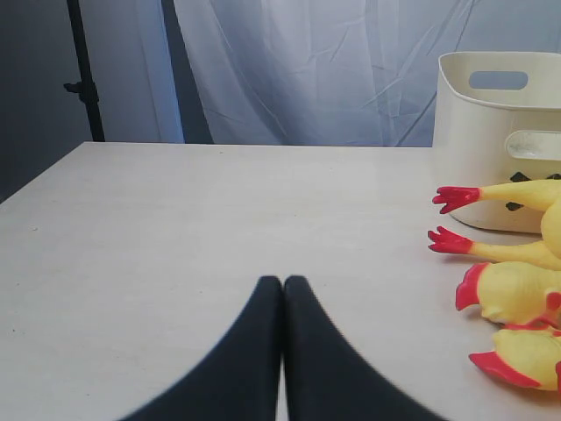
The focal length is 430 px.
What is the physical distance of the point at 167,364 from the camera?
0.337 m

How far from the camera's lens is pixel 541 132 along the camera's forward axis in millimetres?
404

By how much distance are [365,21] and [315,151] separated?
25.0cm

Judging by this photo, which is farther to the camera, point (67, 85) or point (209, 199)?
point (67, 85)

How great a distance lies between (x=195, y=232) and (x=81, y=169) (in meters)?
0.269

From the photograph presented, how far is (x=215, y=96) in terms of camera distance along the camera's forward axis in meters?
0.966

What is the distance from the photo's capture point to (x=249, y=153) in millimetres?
681

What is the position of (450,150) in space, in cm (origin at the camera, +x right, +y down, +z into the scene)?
(18.8, -4.5, 47.9)

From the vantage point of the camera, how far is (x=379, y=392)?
0.066 meters

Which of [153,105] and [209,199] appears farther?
[153,105]

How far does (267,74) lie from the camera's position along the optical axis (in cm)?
86.6

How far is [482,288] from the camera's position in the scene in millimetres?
351

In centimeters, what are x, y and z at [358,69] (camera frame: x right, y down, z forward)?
(14.3, -22.0, 78.5)

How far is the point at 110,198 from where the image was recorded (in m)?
0.569

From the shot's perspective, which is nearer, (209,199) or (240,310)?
(240,310)

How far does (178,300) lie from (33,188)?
0.336 m

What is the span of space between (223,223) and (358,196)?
6.87 inches

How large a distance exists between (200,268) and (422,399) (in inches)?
9.15

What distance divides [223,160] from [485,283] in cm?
41.8

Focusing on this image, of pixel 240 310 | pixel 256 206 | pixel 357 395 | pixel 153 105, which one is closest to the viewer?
pixel 357 395

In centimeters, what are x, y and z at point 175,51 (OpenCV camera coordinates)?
(-22.6, -30.2, 94.0)

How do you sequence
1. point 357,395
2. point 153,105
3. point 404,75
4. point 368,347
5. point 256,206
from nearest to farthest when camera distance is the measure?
1. point 357,395
2. point 368,347
3. point 256,206
4. point 404,75
5. point 153,105

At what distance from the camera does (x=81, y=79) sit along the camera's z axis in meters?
0.800
